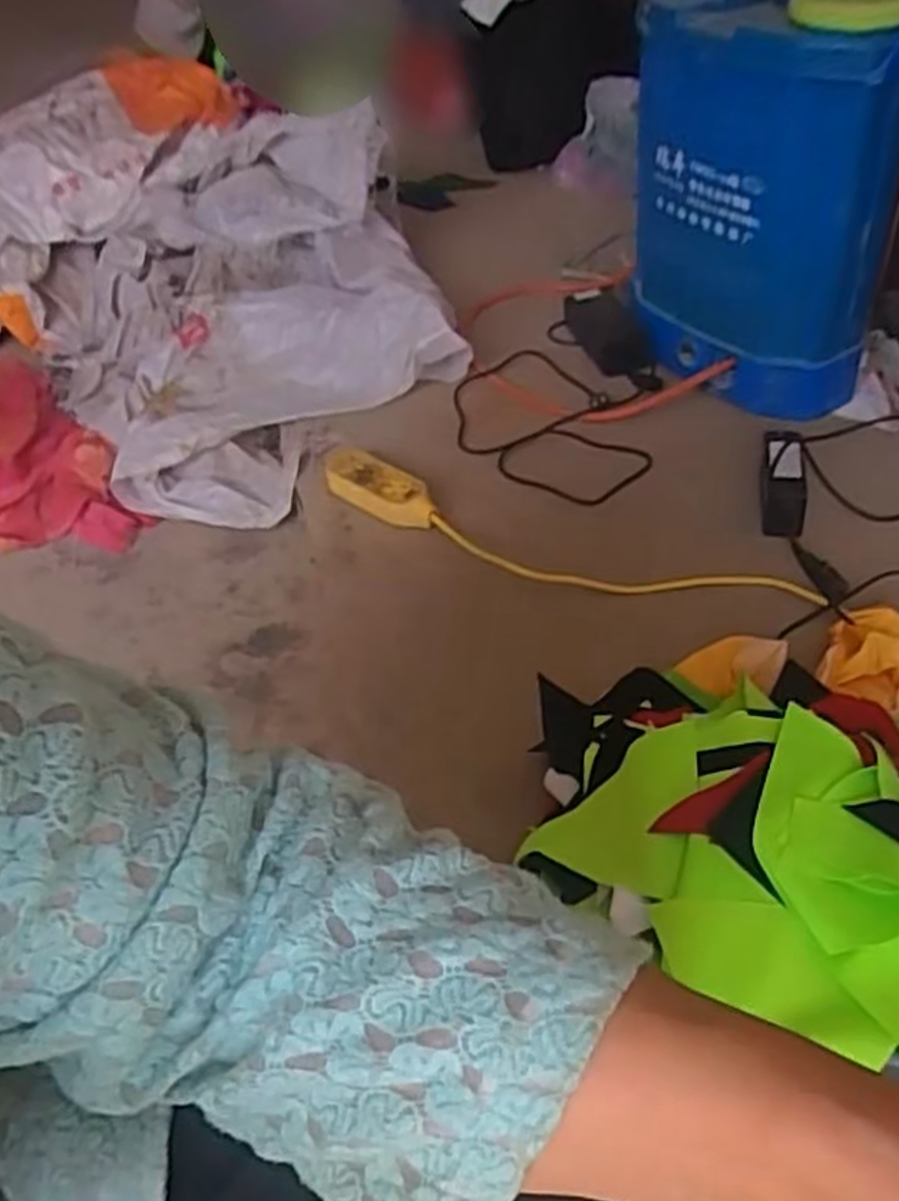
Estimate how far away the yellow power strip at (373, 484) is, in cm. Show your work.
Edge pixels: (325, 459), (436, 514)
Actual size ≈ 15.1 cm
Apparent size = √((436 - 325)² + (514 - 459)²) = 124 px
Focal length ≈ 950 px
Distance = focal length · actual size / apparent size = 950 · 15.1 / 124 = 115.7 cm
